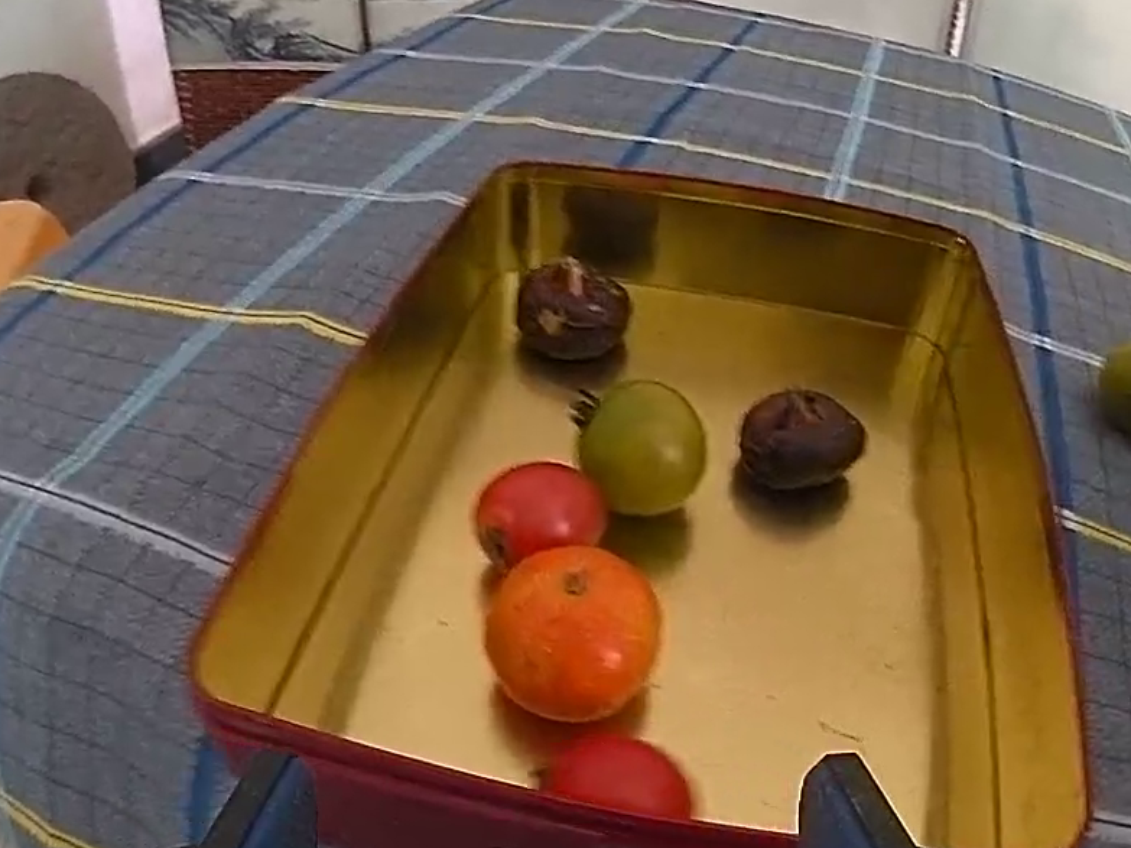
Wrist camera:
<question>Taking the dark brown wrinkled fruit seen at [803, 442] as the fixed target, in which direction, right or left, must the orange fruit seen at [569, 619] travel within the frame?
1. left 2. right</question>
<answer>2.</answer>
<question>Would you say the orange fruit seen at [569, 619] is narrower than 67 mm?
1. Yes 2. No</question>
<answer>1.</answer>
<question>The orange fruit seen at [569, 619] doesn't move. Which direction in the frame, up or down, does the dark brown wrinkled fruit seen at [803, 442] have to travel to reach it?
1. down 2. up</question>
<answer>1.</answer>
